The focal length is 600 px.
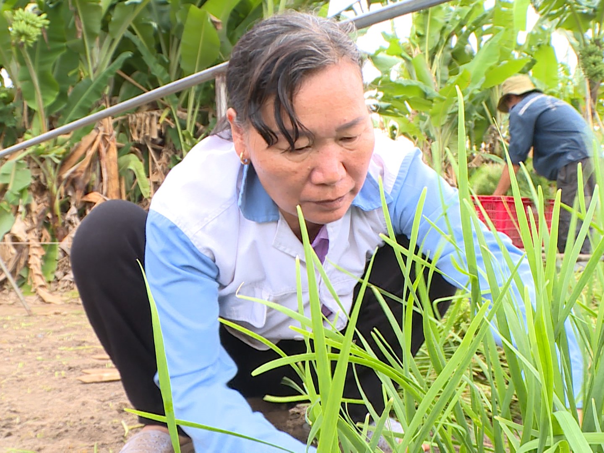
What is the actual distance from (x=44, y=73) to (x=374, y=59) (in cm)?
185

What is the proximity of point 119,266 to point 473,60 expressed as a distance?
9.43 ft

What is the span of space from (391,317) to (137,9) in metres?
3.31

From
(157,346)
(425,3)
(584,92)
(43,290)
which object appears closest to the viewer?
(157,346)

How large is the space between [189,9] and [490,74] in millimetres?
1695

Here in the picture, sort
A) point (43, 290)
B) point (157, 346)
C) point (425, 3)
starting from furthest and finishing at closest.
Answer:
point (43, 290)
point (425, 3)
point (157, 346)

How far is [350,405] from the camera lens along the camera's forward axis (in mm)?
1235

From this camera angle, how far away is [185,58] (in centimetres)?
341

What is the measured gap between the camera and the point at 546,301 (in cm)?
33

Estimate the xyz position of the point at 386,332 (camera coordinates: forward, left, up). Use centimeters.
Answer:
(113, -16, -20)

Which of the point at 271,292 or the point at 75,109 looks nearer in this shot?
the point at 271,292

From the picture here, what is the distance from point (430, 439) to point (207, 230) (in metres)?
0.52

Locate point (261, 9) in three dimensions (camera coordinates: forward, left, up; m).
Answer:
(3.65, 0.24, 1.31)

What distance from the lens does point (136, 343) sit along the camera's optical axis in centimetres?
110

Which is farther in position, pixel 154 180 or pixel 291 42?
pixel 154 180

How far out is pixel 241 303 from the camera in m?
1.00

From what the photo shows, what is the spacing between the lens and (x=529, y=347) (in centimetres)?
37

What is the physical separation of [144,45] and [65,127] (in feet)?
5.86

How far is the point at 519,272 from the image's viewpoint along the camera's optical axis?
27.3 inches

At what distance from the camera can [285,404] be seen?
50.8 inches

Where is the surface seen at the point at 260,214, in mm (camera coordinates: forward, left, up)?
(924, 63, 19)

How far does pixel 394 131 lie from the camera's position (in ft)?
16.7

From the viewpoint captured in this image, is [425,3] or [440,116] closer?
[425,3]
